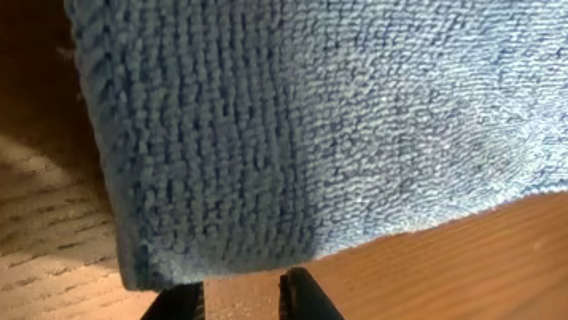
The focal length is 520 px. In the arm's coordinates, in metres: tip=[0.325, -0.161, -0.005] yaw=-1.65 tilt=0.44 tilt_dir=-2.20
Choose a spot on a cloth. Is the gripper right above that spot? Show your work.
Cloth: pixel (404, 11)
Where the gripper would land: (214, 260)
Offset right in the picture ≈ 0.027 m
Offset up in the picture ≈ 0.052 m
Picture right, in the arm's axes = (cos(yaw), sin(yaw)) = (cos(-1.65), sin(-1.65)) = (-0.079, -0.997)
Picture up, in the arm's axes = (-sin(yaw), cos(yaw)) = (0.997, -0.079)
Move = offset right × picture right + offset up × picture up = 0.027 × (-0.079, -0.997) + 0.052 × (0.997, -0.079) = (0.050, -0.031) m
Goal = tip + move = (0.325, -0.161) + (0.050, -0.031) = (0.375, -0.192) m
Length of the move = √(0.050² + (-0.031)²) = 0.059 m
Lined up (within 0.02 m)? 0.059 ≥ 0.02, so no
